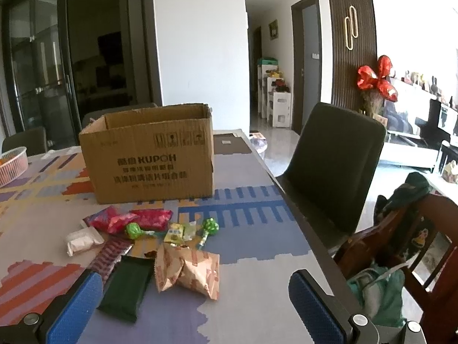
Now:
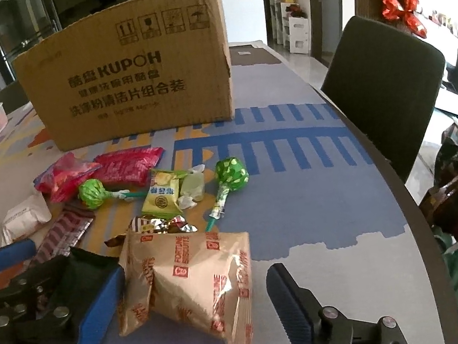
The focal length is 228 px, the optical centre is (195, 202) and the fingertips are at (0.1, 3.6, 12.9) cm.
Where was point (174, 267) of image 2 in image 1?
[192, 262]
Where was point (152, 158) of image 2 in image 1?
[167, 215]
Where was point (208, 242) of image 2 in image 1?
[203, 254]
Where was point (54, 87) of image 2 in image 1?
[107, 161]
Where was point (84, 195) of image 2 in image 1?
[130, 230]
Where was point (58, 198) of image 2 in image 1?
[111, 231]
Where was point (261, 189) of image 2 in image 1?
[225, 234]
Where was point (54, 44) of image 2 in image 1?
[114, 135]
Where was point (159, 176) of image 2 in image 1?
[173, 224]
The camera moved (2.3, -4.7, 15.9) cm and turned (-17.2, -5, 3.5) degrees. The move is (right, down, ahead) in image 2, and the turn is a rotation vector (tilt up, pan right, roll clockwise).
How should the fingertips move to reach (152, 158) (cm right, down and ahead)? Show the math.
Match in image 1: (167, 215)
Lens distortion: small
With the camera's turn undone = (167, 215) rotated by (17.2, 5, -3.5) degrees = (185, 147)
Disparity in x = 185 - 152 = 33 px
Pixels from centre = 185 - 195 = -10 px
Depth = (focal length * move right - pixels from centre * move ahead) / disparity = (228 * 2.3 - (-10) * 15.9) / 33 = (524.4 - (-159)) / 33 = 683.4 / 33 = 20.7 cm
Right of the camera ≈ -4.1 cm
Down from the camera ≈ -4.2 cm
Offset = (right, down, depth) - fingertips = (-4.1, -4.2, 20.7) - (0.1, 3.6, 12.9) = (-4.2, -7.8, 7.8) cm
Between the fingers? no
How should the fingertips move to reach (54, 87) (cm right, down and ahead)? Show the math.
Match in image 1: (107, 161)
Lens distortion: too large to triangulate
Depth by eye ≈ 18.8 cm
Right of the camera ≈ -15.3 cm
Down from the camera ≈ -12.5 cm
Offset = (right, down, depth) - fingertips = (-15.3, -12.5, 18.8) - (0.1, 3.6, 12.9) = (-15.4, -16.1, 5.9) cm
Between the fingers? no
